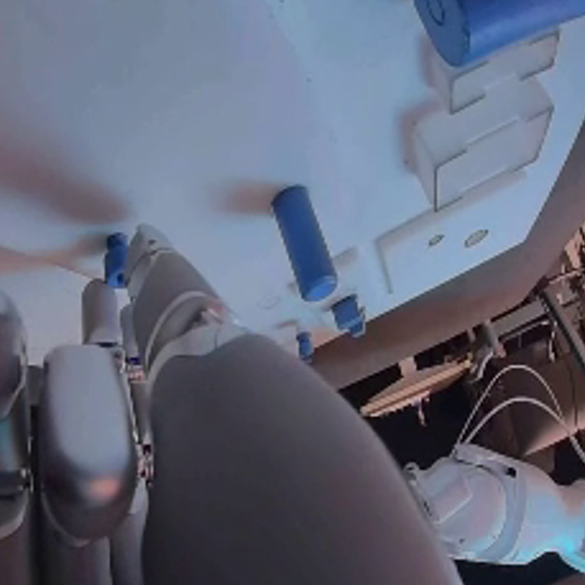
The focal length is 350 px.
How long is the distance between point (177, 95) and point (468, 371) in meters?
1.727

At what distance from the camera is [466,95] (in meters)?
0.133

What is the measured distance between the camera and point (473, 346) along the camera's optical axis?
4.875 feet

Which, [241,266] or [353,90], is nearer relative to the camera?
[353,90]

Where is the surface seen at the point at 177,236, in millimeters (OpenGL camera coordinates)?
(-53, 22, -155)

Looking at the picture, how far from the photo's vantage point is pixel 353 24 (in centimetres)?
10.7

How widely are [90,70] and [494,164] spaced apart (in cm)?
18.5

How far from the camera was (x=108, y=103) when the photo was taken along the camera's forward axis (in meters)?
0.093

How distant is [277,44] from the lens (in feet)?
0.341

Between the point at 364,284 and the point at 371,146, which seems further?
the point at 364,284

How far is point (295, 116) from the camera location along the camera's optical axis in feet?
0.427

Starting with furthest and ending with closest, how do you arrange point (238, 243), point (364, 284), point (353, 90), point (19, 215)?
point (364, 284) > point (238, 243) > point (353, 90) > point (19, 215)

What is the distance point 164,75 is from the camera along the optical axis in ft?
0.313

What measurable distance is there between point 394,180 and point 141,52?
0.140 m

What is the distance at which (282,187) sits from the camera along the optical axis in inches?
6.31

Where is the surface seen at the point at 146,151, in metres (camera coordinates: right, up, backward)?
(-0.049, 0.042, -0.113)

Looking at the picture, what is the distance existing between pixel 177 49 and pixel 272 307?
192 mm

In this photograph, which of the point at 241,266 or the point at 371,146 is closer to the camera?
the point at 371,146

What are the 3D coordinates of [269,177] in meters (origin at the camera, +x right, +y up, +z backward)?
(-0.009, 0.041, -0.151)

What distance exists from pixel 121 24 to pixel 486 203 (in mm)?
237

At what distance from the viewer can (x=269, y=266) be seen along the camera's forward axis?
0.216m

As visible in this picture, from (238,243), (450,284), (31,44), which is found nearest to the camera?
(31,44)

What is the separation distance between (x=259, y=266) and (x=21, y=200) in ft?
0.446
